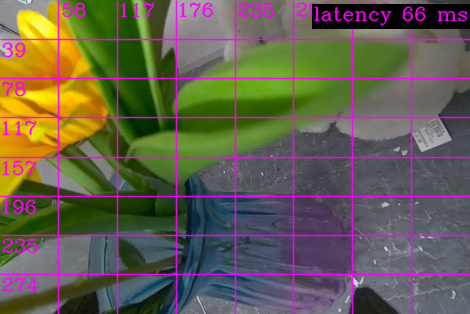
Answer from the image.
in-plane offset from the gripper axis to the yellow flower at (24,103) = Left 5.9 cm, then up 6.3 cm.
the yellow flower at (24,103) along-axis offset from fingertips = 1.1 cm.
